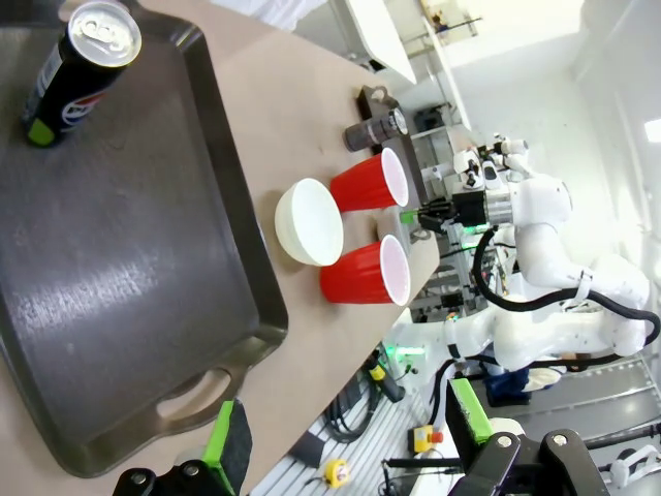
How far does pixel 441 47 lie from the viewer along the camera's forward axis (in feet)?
11.269

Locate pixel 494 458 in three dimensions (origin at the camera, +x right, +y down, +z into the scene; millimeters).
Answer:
(45, 56, 86)

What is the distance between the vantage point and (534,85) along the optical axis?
3.590 meters

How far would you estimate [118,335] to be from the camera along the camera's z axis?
25.7 centimetres

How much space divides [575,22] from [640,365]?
12.088 ft

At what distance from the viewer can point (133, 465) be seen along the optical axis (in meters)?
0.237

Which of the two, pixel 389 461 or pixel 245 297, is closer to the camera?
pixel 245 297

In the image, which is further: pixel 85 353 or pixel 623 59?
pixel 623 59

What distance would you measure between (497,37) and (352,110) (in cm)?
348.6

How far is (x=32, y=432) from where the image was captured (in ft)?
0.577

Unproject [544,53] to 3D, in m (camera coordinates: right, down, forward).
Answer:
(2.306, -2.154, 3.154)

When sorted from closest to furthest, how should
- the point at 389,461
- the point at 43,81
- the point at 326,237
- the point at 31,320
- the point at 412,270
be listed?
the point at 43,81
the point at 31,320
the point at 326,237
the point at 389,461
the point at 412,270

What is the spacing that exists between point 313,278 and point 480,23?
3952 mm

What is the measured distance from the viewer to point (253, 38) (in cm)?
49.8

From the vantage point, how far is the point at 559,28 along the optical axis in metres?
2.805

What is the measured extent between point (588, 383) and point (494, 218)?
3.794m

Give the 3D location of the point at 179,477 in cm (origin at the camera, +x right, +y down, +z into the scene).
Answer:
(-4.4, 6.5, 8.9)

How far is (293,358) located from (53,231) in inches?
12.23

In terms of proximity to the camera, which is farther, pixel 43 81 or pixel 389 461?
pixel 389 461

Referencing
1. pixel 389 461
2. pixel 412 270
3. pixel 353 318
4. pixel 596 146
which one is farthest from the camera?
pixel 596 146

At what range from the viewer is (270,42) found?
538mm

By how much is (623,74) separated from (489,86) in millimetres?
1647

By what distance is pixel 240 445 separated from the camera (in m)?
0.116
